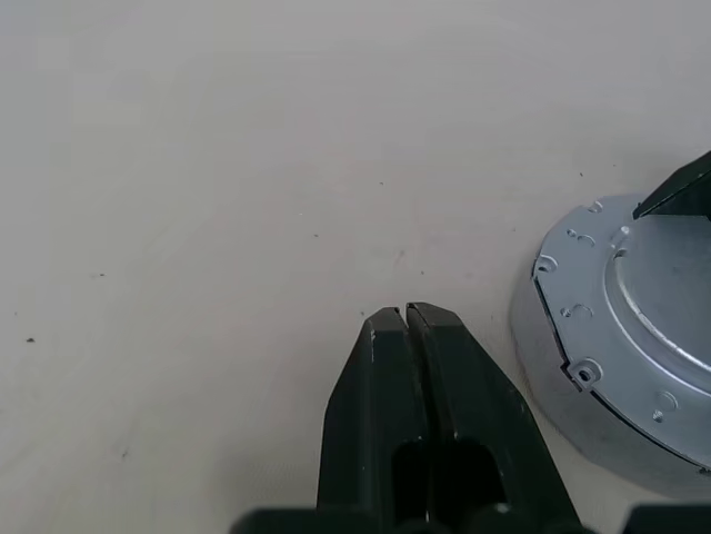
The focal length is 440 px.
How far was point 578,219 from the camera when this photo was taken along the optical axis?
0.140 meters

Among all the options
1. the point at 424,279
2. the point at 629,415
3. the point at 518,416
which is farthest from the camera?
the point at 424,279

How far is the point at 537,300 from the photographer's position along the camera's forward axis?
0.125 metres

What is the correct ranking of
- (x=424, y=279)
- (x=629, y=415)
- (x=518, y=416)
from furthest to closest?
(x=424, y=279), (x=629, y=415), (x=518, y=416)

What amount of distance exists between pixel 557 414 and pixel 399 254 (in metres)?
0.069

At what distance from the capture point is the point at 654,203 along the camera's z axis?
0.449 ft

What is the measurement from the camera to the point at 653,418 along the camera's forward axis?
0.101 meters

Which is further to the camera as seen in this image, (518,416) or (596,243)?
(596,243)

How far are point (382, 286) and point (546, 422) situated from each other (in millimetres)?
63

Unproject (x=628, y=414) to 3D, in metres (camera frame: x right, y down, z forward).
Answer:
(0.063, 0.033, 0.100)

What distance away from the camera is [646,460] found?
0.103 meters

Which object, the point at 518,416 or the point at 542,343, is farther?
the point at 542,343

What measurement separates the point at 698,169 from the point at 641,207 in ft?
0.058

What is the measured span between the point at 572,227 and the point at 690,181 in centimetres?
3.6

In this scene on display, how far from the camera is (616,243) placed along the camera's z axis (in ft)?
0.435

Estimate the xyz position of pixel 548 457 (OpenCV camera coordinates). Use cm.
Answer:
(2.7, 2.6, 6.1)

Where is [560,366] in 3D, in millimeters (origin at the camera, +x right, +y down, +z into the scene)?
(51, 24, 109)

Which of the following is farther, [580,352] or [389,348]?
[580,352]

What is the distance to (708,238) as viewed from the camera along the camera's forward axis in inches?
5.20

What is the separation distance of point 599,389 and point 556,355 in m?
0.014

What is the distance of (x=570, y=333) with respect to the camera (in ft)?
0.369

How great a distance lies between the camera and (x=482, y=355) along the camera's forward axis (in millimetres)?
72
